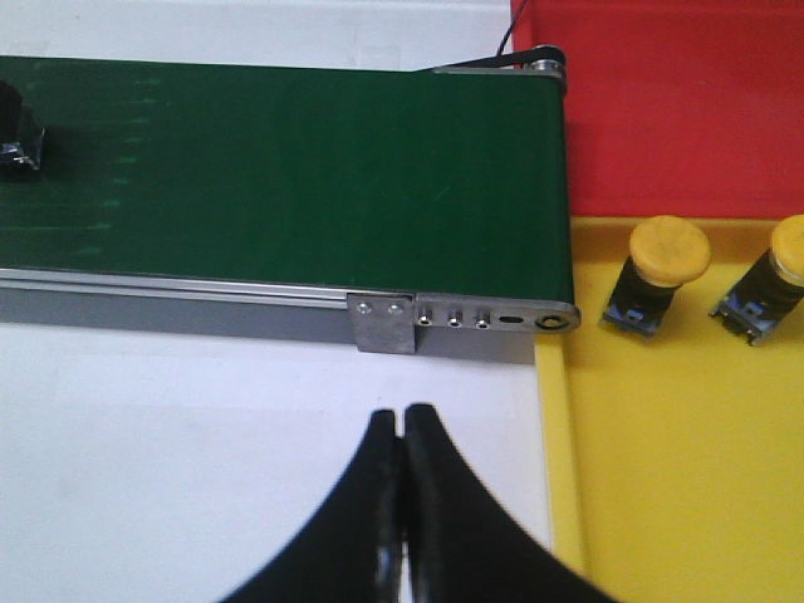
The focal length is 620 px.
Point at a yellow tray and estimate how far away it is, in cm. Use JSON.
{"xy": [673, 432], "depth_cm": 33.6}
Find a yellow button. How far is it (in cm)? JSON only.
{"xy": [671, 250], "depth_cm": 30.2}
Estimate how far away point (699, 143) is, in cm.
43.1
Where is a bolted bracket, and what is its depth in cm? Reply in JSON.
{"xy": [381, 317], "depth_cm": 32.2}
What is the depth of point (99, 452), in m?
0.34
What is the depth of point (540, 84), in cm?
36.6
